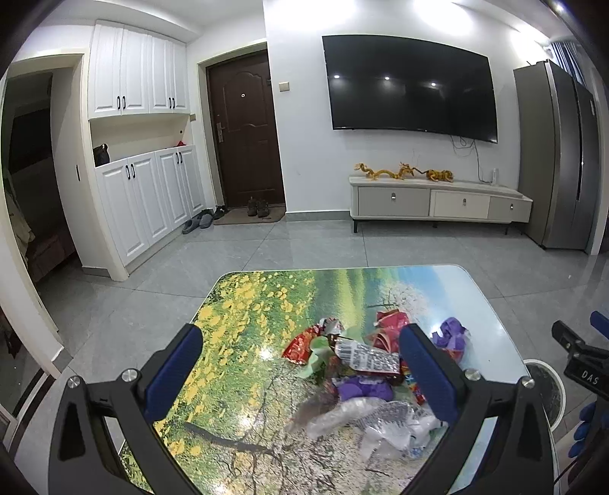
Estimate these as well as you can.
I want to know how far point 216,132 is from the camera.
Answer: I'd estimate 2.48 metres.
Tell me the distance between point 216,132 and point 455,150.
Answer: Close to 2.66 metres.
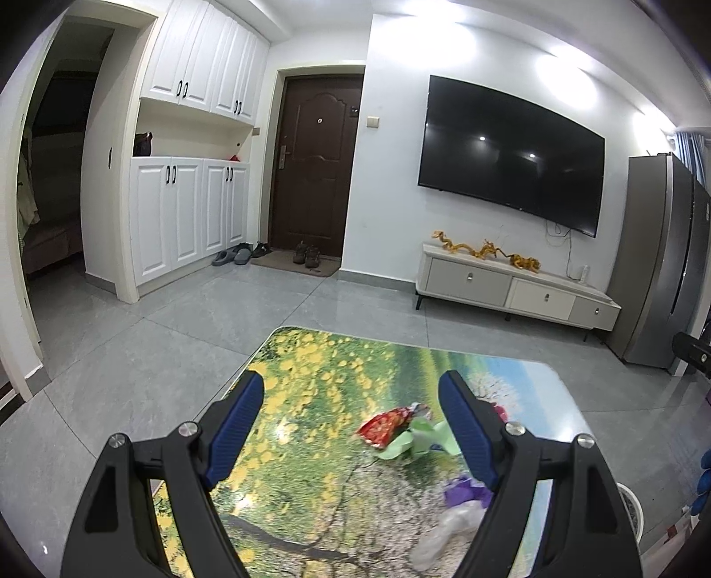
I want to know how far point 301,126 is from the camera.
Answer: I'd estimate 2.37 metres.
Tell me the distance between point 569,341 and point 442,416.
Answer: Close to 2.03 metres.
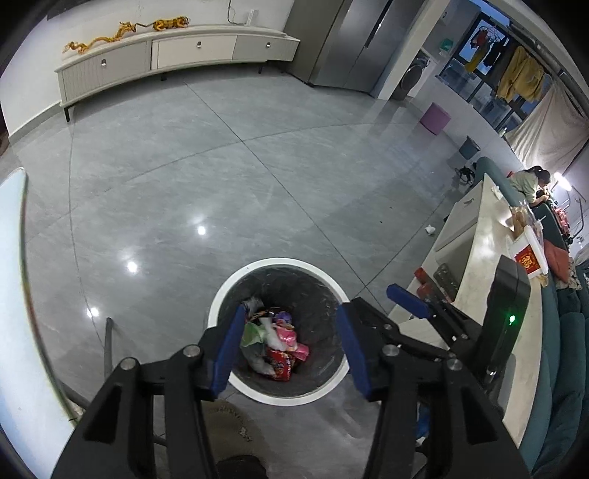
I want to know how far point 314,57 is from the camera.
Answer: I'd estimate 1.33 metres.
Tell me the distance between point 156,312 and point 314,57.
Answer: Close to 1.99 metres.
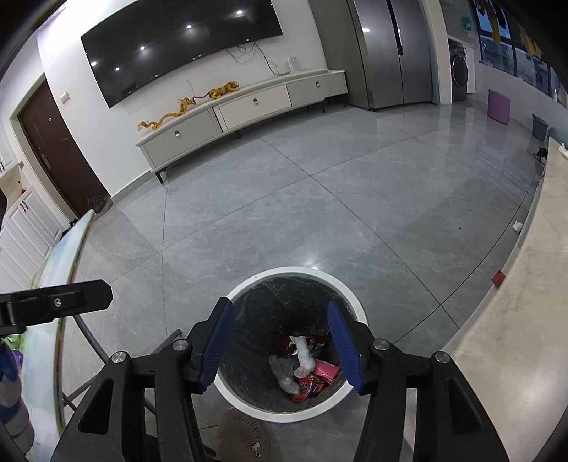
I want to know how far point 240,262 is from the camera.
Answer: I'd estimate 0.77 metres.
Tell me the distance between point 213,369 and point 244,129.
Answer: Close to 2.12 metres.
